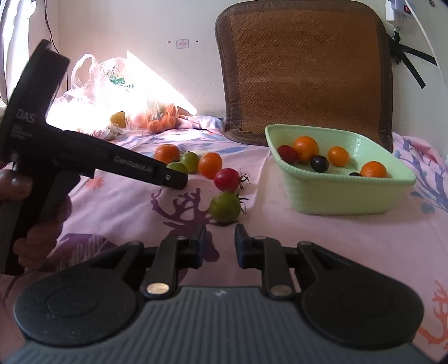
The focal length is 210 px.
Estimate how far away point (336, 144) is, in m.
0.289
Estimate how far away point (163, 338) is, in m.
0.036
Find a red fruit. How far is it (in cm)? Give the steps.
Location: (288, 154)
Edge pixels: (279, 146), (296, 161)
Span in pixels = √((296 - 279)² + (161 - 146)²) = 23 px
Physical span ≈ 3.0 cm
Distance = focal length · physical span / span in pixels = 210 · 3.0 / 23 = 27.4 cm
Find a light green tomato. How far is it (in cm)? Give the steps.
Location: (190, 160)
Edge pixels: (184, 153), (197, 170)
Span in pixels = √((197 - 184)² + (170 - 153)²) = 21 px
Physical span ≈ 2.8 cm
Distance = focal length · physical span / span in pixels = 210 · 2.8 / 21 = 28.0 cm
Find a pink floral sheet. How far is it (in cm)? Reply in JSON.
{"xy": [105, 220], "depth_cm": 19.0}
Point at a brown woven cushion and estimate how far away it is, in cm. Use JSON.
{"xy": [304, 62], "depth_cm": 34.9}
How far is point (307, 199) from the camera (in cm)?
17.9
